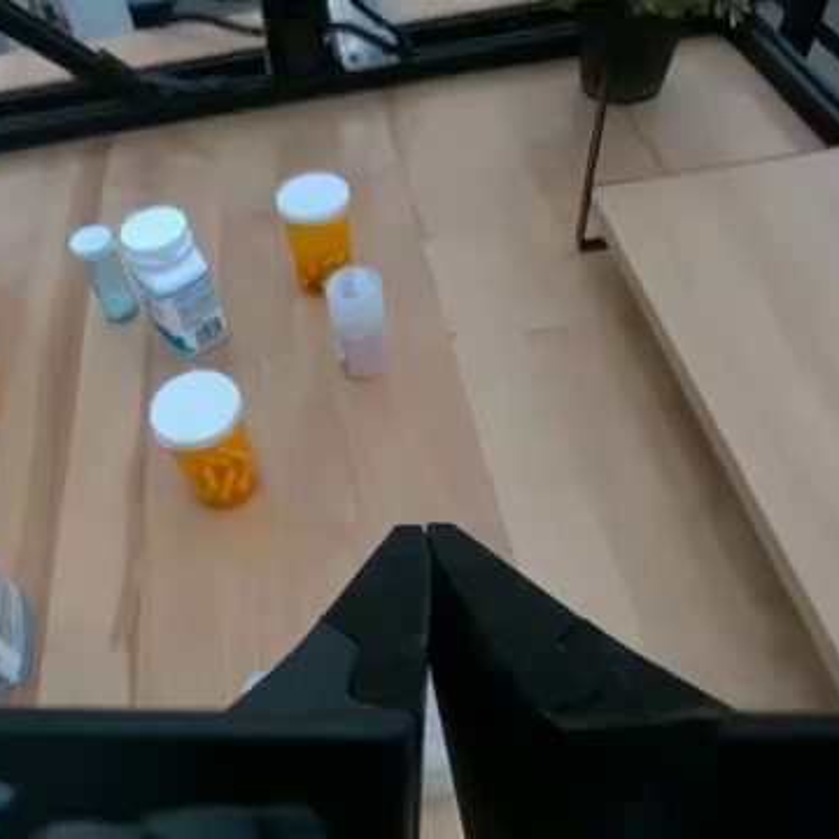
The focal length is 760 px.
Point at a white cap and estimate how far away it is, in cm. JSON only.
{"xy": [196, 399], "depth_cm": 36.9}
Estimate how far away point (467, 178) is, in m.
0.559
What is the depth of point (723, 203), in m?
0.441
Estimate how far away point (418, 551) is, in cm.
9.3
